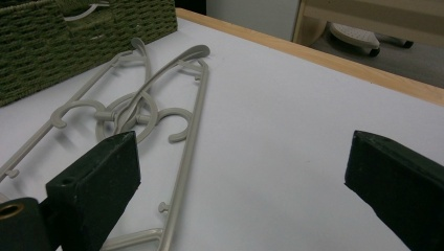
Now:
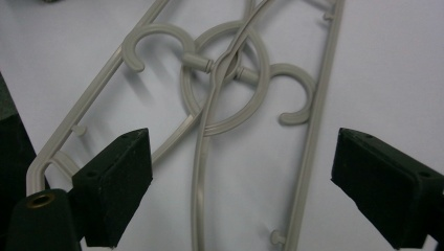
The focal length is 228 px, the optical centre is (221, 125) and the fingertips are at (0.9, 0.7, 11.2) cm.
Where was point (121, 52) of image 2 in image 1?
[50, 119]
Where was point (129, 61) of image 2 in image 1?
[55, 122]
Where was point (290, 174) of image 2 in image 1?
[177, 170]
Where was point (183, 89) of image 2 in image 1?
[97, 135]
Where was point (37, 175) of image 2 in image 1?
out of view
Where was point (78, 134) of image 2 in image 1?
[11, 175]
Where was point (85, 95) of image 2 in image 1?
[19, 150]
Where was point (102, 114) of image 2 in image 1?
[34, 165]
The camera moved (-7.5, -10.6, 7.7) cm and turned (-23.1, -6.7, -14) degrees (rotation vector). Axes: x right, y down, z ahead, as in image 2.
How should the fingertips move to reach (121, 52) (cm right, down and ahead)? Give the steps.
Match in image 1: (50, 119)
Lens distortion: small
Without the rotation = (50, 119) rotated by (23.1, 6.7, 14) degrees = (88, -17)
Parallax in y = -17 - 52 = -69 px
Pixels from centre = -17 - 125 = -142 px
Depth = (focal length * move down - pixels from centre * move ahead) / parallax = (228 * (-10.6) - (-142) * 7.7) / (-69) = (-2416.8 - (-1093.4)) / (-69) = -1323.4 / (-69) = 19.2 cm
Right of the camera = (x - centre x) * depth / focal length = (121 - 221) * 19.2 / 228 = -8.4 cm
Down from the camera = (y - centre y) * depth / focal length = (52 - 125) * 19.2 / 228 = -6.1 cm
From the fingertips = (right, down, depth) - fingertips = (-8.4, -6.1, 19.2) - (0.9, 0.7, 11.2) = (-9.3, -6.8, 8.0) cm
Would closing now pinch that exact spot? no
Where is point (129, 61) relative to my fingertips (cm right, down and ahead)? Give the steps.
Match in image 1: (55, 122)
Lens distortion: small
Without the rotation = (55, 122) rotated by (23.1, 6.7, 14) degrees = (92, -12)
Parallax in y = -12 - 61 = -73 px
Pixels from centre = -12 - 125 = -137 px
Depth = (focal length * move down - pixels from centre * move ahead) / parallax = (228 * (-10.6) - (-137) * 7.7) / (-73) = (-2416.8 - (-1054.9)) / (-73) = -1361.9 / (-73) = 18.7 cm
Right of the camera = (x - centre x) * depth / focal length = (129 - 221) * 18.7 / 228 = -7.5 cm
Down from the camera = (y - centre y) * depth / focal length = (61 - 125) * 18.7 / 228 = -5.2 cm
From the fingertips = (right, down, depth) - fingertips = (-7.5, -5.2, 18.7) - (0.9, 0.7, 11.2) = (-8.4, -5.9, 7.5) cm
Would closing now pinch that exact spot? no
